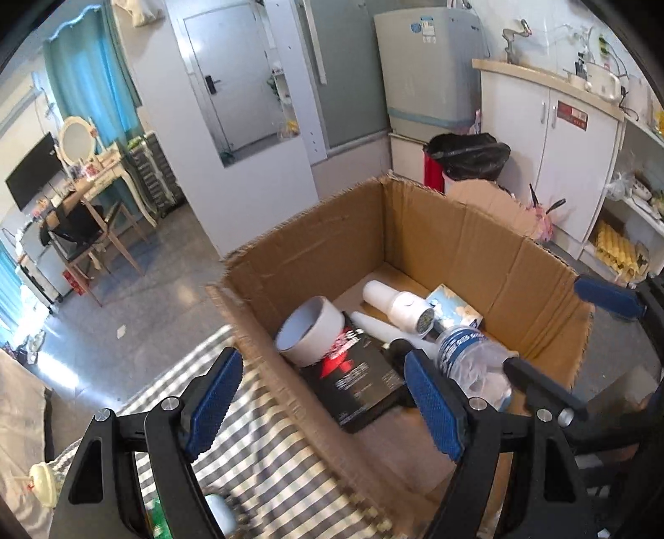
Am I right that the grey-and-white striped cloth at [265, 449] is closer to the camera than the tissue pack at [456, 310], or not? Write 1 for yes and 0 for no.
1

What distance is there between the tissue pack at [456, 310] and the grey-and-white striped cloth at [265, 449] in cm?
My estimate is 26.2 cm.

how far between the white tape roll at [309, 332] and the open cardboard box at [479, 231]
(Unit: cm)
About 20.5 cm.

camera to the black-and-red box at [357, 374] distance pls
(Unit: cm)
The depth is 24.0 cm.

Are the camera and the white tape roll at [309, 332] separated by more than 10 cm? Write 1 for yes and 0 for no.
1

Say the depth of the white cylinder at [396, 305]. (Unit: cm)
It's roughly 27.6 cm from the lens.

In the actual world, the black bag at [466, 158] is how far from the white cylinder at [396, 305] in cm?
The distance is about 90.0 cm.

